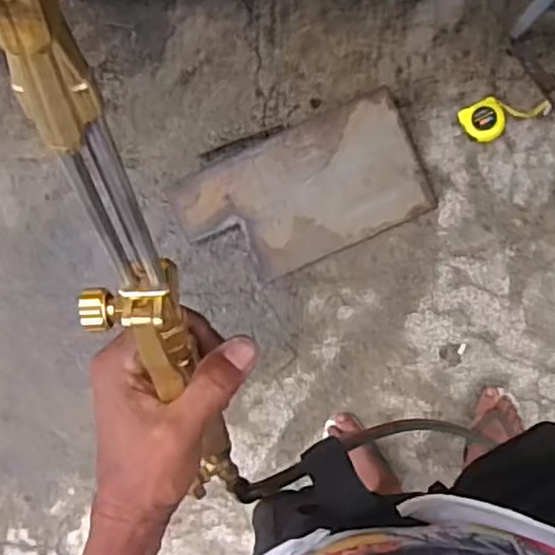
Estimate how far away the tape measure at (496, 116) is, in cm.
134.4
